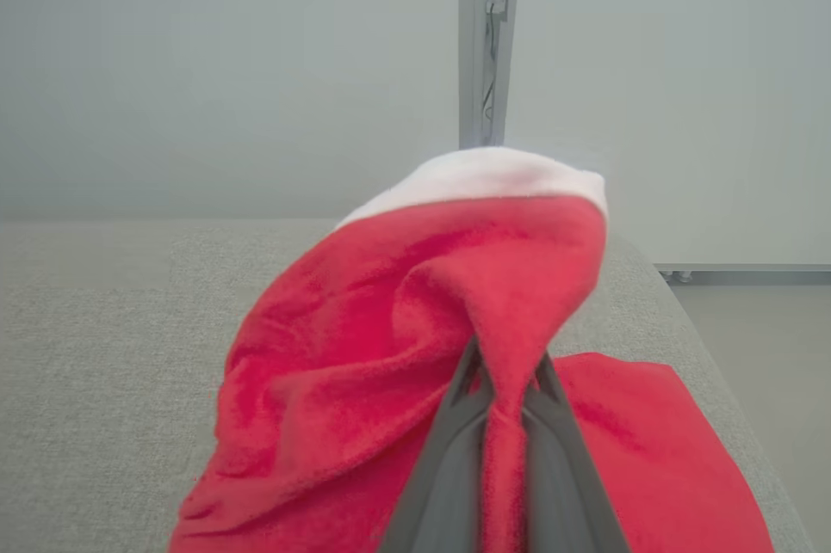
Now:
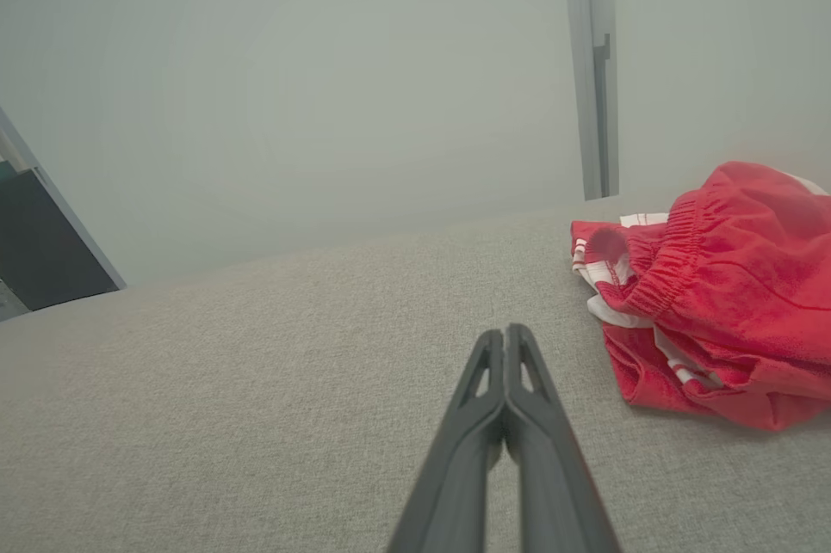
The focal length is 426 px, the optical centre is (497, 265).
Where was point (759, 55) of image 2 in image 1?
[669, 59]
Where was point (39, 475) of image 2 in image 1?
out of view
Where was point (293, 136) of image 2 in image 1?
[43, 15]
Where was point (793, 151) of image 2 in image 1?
[676, 170]
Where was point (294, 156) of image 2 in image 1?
[46, 43]
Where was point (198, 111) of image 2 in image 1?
out of view
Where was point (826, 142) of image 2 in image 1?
[709, 167]
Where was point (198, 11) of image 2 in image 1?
out of view
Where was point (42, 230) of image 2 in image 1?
out of view
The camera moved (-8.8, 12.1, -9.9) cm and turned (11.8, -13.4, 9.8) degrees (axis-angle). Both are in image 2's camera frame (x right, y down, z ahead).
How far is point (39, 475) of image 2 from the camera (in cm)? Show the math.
In image 1: out of view, so can't triangulate
Depth ≈ 26.7 cm
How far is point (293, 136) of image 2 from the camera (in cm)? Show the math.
In image 1: (43, 15)
Lens distortion: too large to triangulate
Depth ≈ 70.2 cm
